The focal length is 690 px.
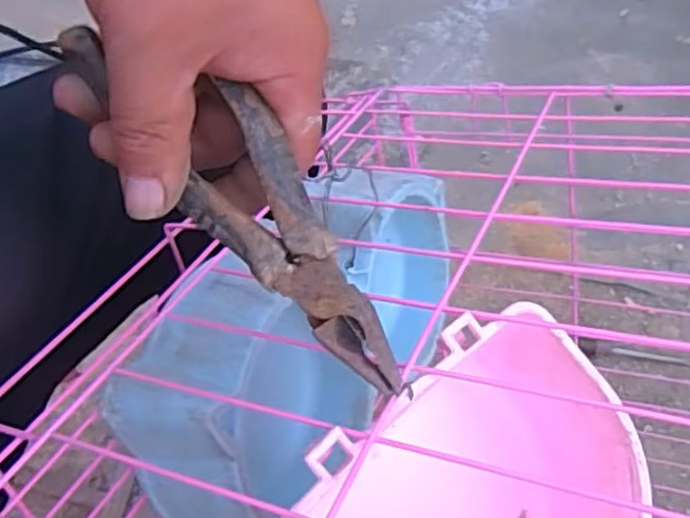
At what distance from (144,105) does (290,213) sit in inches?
2.29

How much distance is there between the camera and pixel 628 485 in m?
0.269

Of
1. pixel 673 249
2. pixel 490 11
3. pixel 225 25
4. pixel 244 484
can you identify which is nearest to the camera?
pixel 225 25

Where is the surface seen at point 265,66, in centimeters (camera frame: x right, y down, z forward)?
(-2.6, -6.3, 22.6)

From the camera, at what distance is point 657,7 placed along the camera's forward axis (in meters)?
1.145

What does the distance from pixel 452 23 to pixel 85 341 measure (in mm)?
997

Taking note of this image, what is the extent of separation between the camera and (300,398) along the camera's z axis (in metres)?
0.306

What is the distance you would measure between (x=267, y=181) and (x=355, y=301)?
0.168ft

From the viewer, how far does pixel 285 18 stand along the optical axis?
22.1 centimetres

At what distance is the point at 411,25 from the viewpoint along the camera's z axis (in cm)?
117.2

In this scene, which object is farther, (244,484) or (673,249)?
(673,249)

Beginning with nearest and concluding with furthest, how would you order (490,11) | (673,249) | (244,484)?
1. (244,484)
2. (673,249)
3. (490,11)

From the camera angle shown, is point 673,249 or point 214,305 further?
point 673,249

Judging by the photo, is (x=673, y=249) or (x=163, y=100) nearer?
(x=163, y=100)

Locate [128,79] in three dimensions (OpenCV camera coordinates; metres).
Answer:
(-0.066, -0.056, 0.215)

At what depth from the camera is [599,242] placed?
3.040 feet

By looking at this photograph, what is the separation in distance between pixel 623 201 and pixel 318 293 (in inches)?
33.73

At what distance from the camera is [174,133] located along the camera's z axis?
0.225m

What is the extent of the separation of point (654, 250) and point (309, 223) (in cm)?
81.6

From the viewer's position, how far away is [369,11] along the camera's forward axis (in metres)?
1.196

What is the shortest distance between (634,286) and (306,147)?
76.7 cm

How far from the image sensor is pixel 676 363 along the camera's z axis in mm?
841

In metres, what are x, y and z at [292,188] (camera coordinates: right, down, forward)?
(-0.018, -0.025, 0.240)
